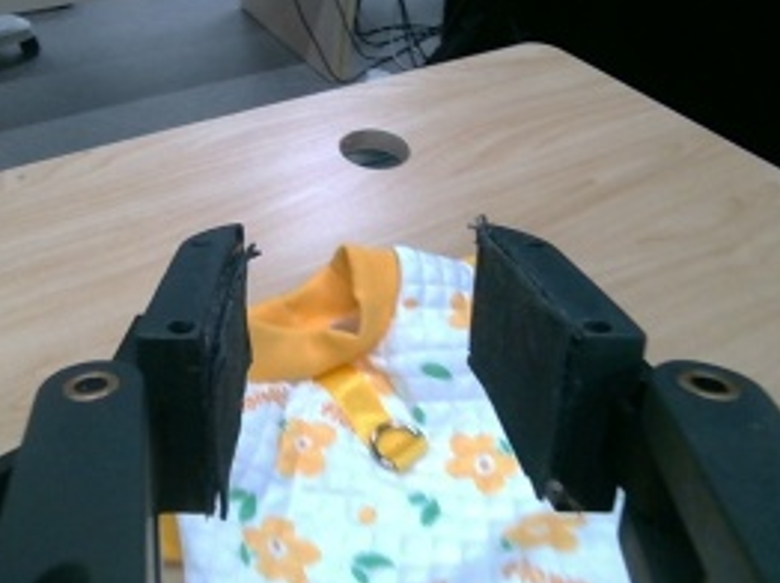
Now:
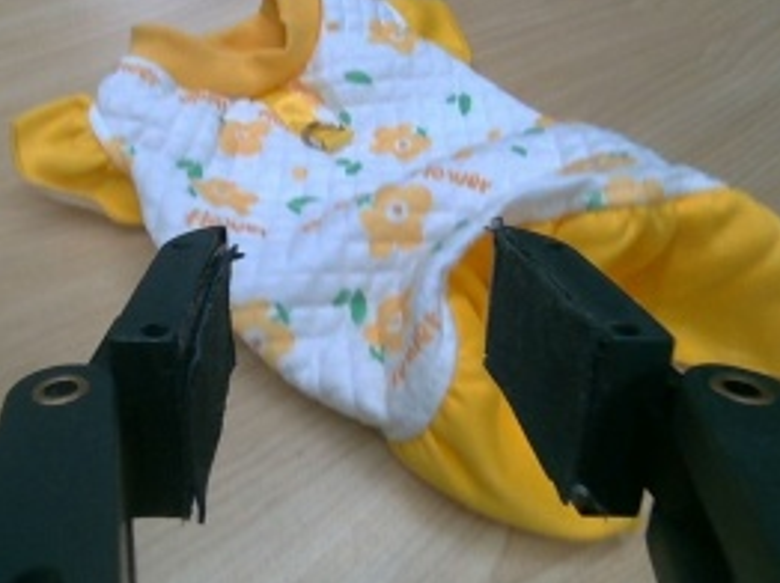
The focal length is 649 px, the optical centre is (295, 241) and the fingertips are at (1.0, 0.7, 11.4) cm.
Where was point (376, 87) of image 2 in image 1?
[455, 382]
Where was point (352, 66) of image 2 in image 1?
[430, 356]
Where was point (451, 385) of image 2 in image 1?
out of view
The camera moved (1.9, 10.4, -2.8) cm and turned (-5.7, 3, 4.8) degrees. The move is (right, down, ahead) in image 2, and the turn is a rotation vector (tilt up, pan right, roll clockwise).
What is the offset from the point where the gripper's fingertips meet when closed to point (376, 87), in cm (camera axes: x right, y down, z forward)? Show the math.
Match in image 1: (455, 382)
Lens distortion: small
With the camera's turn undone = (455, 382) rotated by (5.7, -3, -4.8) degrees = (425, 302)
Disparity in y = 302 - 87 = 215 px
Pixels from centre = 302 - 241 = 61 px
Depth = (focal length * move down - pixels from centre * move ahead) / disparity = (649 * 10.4 - 61 * (-2.8)) / 215 = (6749.6 - (-170.8)) / 215 = 6920.4 / 215 = 32.2 cm
Right of the camera = (x - centre x) * depth / focal length = (376 - 295) * 32.2 / 649 = 4.0 cm
Down from the camera = (y - centre y) * depth / focal length = (87 - 241) * 32.2 / 649 = -7.6 cm
From the fingertips = (right, down, depth) - fingertips = (4.0, -7.6, 32.2) - (1.0, 0.7, 11.4) = (3.0, -8.3, 20.8) cm
Would closing now pinch that exact spot? no
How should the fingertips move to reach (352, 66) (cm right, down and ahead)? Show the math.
Match in image 1: (430, 356)
Lens distortion: small
With the camera's turn undone = (430, 356) rotated by (5.7, -3, -4.8) degrees = (400, 280)
Disparity in y = 280 - 66 = 214 px
Pixels from centre = 280 - 241 = 39 px
Depth = (focal length * move down - pixels from centre * move ahead) / disparity = (649 * 10.4 - 39 * (-2.8)) / 214 = (6749.6 - (-109.2)) / 214 = 6858.8 / 214 = 32.1 cm
Right of the camera = (x - centre x) * depth / focal length = (352 - 295) * 32.1 / 649 = 2.8 cm
Down from the camera = (y - centre y) * depth / focal length = (66 - 241) * 32.1 / 649 = -8.7 cm
From the fingertips = (right, down, depth) - fingertips = (2.8, -8.7, 32.1) - (1.0, 0.7, 11.4) = (1.8, -9.4, 20.7) cm
Would closing now pinch that exact spot? no
